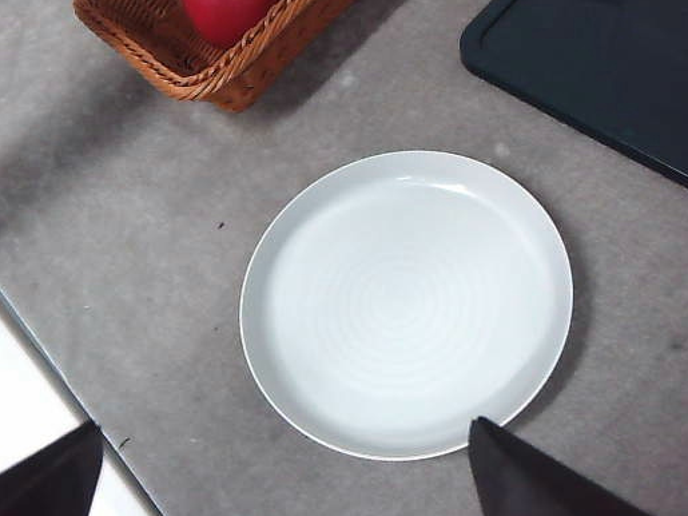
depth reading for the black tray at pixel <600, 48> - 364 millimeters.
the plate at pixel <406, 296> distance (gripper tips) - 240 millimeters.
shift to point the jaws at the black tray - 189 millimeters right / 78 millimeters up.
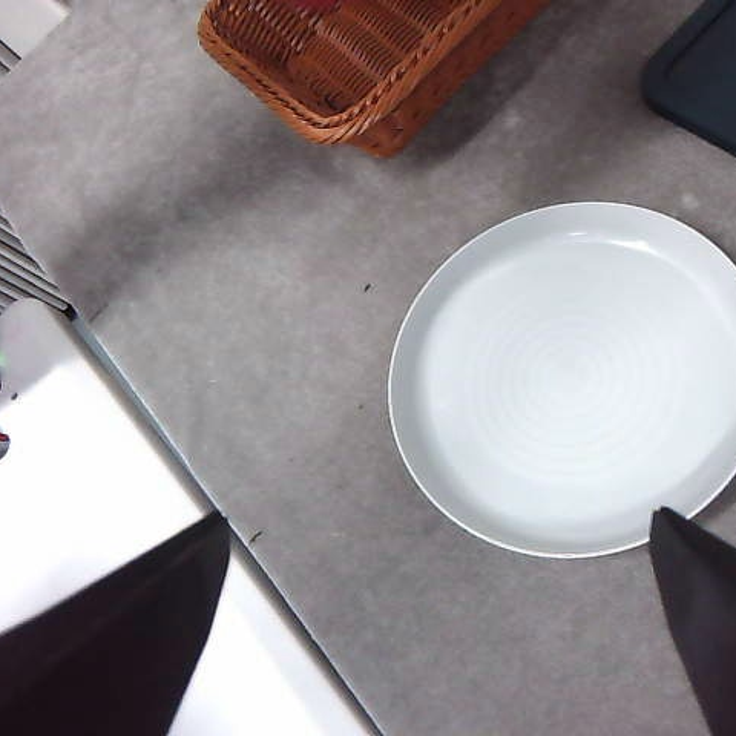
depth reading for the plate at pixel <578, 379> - 349 millimeters.
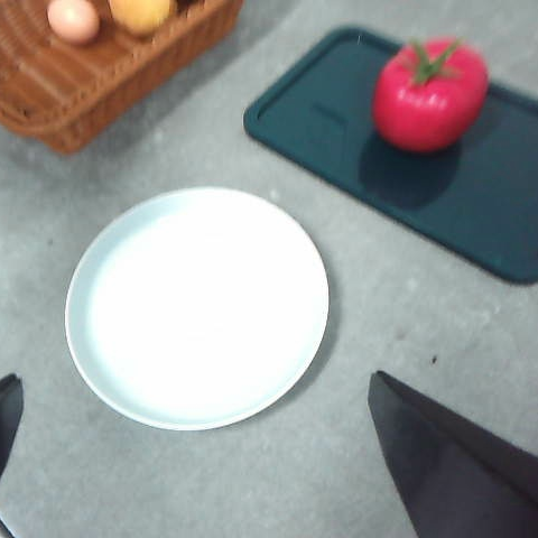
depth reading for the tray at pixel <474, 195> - 376 millimeters.
